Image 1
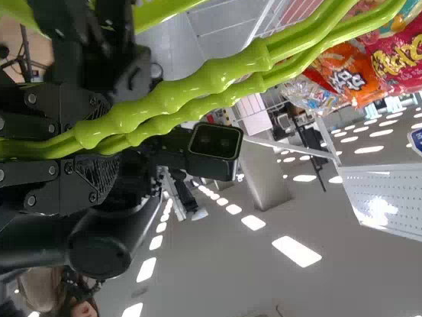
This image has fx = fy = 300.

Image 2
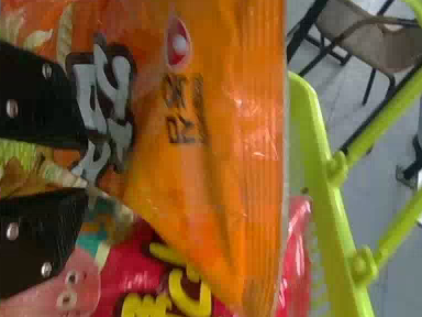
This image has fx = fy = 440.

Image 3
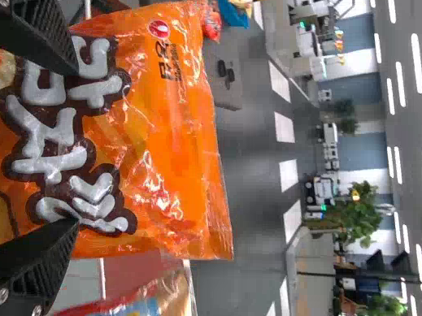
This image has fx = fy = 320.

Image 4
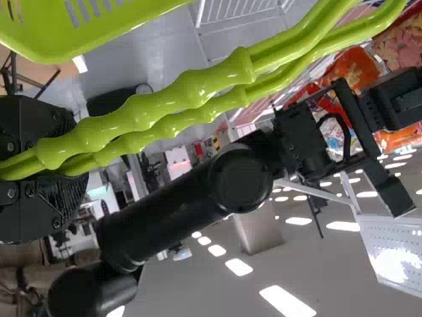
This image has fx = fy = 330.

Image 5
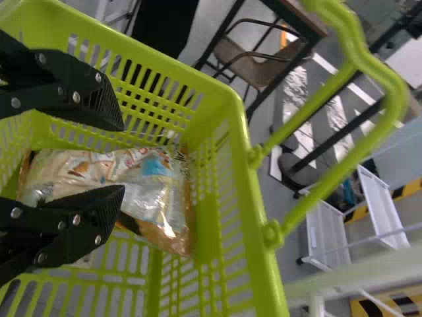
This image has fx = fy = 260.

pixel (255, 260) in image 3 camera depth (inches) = 161
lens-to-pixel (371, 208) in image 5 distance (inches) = 54
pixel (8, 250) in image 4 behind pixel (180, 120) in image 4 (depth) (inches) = 50
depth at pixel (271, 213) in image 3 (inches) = 193
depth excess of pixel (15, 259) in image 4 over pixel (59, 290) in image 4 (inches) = 41
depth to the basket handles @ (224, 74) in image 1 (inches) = 5
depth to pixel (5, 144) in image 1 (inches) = 5
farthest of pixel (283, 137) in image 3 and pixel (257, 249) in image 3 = pixel (283, 137) in image 3
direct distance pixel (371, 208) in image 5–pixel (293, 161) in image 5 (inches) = 30
